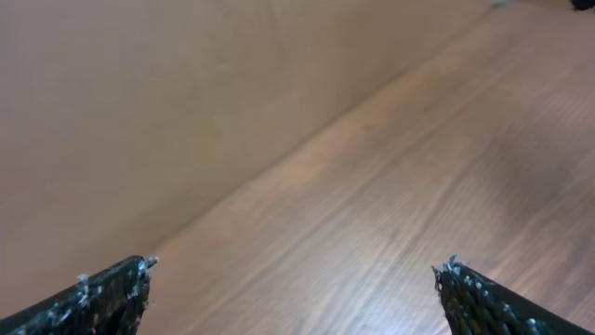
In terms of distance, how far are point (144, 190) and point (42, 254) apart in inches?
5.95

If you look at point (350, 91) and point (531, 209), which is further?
point (350, 91)

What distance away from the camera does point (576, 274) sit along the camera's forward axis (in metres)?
0.379

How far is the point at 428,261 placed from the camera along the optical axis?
422mm

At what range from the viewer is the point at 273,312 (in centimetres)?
41.5

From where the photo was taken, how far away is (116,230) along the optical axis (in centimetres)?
45.7

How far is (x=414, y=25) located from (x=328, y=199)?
1.416ft

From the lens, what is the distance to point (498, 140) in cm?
53.3

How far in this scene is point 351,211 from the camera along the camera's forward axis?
494 millimetres

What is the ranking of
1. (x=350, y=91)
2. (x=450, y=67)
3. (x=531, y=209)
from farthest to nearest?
(x=450, y=67), (x=350, y=91), (x=531, y=209)

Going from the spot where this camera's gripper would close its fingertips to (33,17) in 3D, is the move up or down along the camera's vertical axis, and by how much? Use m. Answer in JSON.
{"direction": "up", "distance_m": 0.176}

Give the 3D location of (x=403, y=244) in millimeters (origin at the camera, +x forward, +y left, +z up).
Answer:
(443, -155, -112)

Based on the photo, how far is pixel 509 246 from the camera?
41.5cm

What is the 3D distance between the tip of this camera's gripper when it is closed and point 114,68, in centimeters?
35.9

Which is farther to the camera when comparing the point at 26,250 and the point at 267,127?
the point at 267,127

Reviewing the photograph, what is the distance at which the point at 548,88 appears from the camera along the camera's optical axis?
1.939ft

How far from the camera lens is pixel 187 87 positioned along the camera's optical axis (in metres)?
0.410

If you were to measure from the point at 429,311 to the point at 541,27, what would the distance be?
2.468 ft

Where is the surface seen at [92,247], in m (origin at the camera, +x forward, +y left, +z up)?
(0.447, 0.308, -0.120)

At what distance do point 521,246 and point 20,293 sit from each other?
27.42 inches

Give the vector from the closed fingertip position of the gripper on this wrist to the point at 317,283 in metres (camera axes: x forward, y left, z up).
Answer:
(0.334, -0.028, -0.131)

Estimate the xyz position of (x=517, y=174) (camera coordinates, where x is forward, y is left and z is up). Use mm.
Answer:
(482, -353, -11)

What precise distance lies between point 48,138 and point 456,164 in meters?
0.584

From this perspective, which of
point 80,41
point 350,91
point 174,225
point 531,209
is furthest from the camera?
point 350,91

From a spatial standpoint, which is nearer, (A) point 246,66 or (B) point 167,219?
(A) point 246,66

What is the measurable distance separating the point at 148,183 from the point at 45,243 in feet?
0.483

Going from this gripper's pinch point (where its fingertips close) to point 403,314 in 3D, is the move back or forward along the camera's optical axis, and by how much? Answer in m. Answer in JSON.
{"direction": "forward", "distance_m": 0.289}
